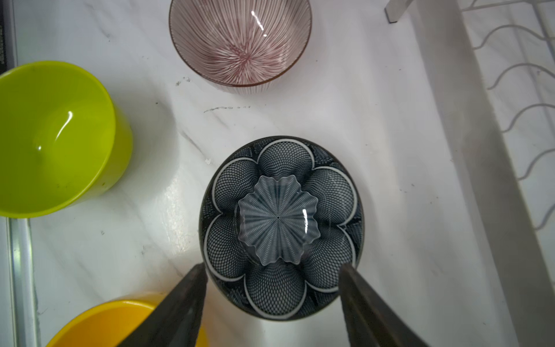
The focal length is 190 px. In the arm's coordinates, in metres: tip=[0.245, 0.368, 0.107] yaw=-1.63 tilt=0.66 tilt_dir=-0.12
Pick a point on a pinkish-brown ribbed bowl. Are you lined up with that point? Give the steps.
Pinkish-brown ribbed bowl: pixel (240, 41)
Where the gripper would land if lowered vertically: (264, 243)
Error right in the image ~ -0.025 m
Error up in the image ~ 0.188 m
Image right, in the arm's axes = (cos(yaw), sin(yaw)) = (cos(-1.63), sin(-1.63)) = (-0.059, -0.998)
Image up, in the arm's axes = (-sin(yaw), cos(yaw)) = (0.998, -0.059)
Move = error right * image right + error up * image up = -0.025 * (-0.059, -0.998) + 0.188 * (0.998, -0.059) = (0.189, 0.014) m
Goal = tip + move = (0.245, 0.368) + (0.189, 0.014) = (0.434, 0.382) m
Length of the move = sqrt(0.189**2 + 0.014**2) = 0.190 m
Lined up (within 0.02 m)? 0.190 >= 0.02, so no
